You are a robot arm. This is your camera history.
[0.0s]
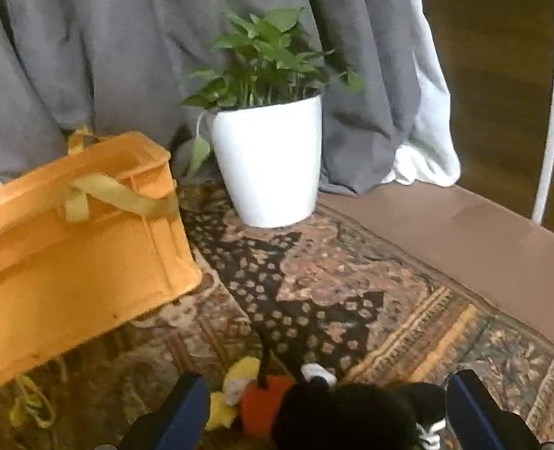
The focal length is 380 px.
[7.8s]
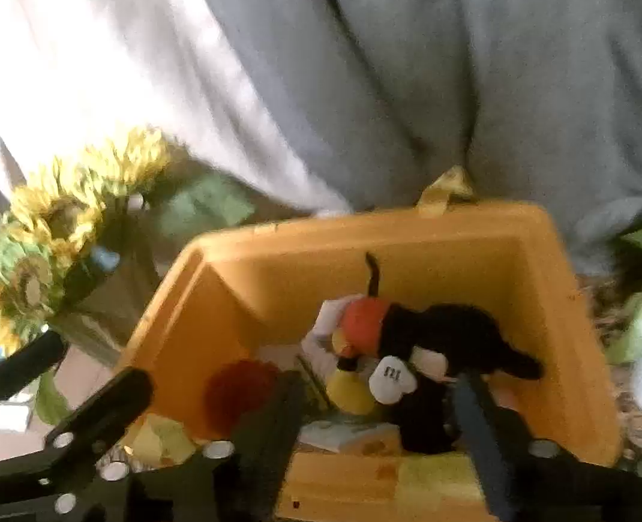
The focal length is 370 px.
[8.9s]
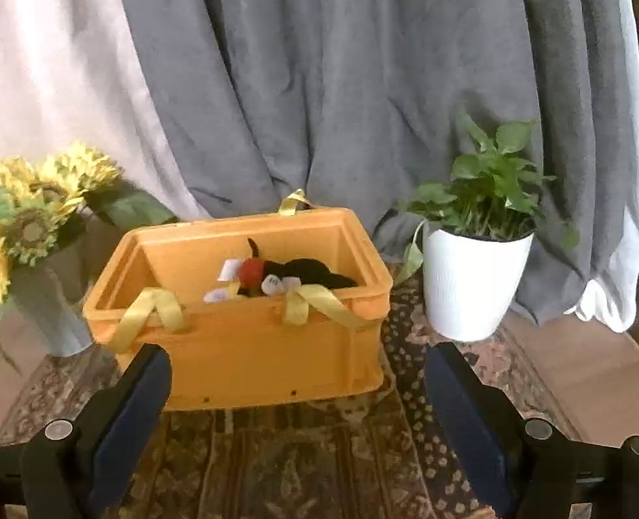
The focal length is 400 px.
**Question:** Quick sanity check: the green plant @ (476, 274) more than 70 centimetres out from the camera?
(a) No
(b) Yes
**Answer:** a

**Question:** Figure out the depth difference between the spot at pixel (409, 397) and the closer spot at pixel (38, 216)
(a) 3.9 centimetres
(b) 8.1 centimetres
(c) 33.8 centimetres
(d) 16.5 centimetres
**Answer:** b

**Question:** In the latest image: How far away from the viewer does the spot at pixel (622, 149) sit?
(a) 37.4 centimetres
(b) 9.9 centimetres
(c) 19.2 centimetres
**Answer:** a

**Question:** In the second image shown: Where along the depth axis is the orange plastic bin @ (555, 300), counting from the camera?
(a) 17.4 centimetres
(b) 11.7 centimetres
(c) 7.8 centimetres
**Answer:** a

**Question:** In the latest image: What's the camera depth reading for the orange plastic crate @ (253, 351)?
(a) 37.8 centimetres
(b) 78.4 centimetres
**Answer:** a

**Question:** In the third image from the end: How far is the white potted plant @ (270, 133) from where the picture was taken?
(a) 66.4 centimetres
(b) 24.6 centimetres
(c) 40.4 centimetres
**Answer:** c

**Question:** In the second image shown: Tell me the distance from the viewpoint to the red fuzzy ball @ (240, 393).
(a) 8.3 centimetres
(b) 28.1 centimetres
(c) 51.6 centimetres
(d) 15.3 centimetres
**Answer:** b

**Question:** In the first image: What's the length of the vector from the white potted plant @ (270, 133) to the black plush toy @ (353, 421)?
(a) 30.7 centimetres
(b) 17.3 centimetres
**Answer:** a

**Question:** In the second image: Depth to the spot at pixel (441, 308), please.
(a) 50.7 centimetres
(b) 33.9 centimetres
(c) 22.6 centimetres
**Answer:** c

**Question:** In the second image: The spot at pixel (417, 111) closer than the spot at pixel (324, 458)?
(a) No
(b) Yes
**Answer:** a

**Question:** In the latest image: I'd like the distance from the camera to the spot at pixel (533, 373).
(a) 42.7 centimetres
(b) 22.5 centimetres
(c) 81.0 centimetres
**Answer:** a

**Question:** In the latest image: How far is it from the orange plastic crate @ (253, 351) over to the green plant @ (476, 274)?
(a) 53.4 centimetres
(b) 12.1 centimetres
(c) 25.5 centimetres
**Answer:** c

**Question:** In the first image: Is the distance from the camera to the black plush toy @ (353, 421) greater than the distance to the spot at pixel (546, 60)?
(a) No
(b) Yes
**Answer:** a

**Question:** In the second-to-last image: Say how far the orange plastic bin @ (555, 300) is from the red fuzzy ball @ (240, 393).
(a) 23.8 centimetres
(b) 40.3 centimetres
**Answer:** a

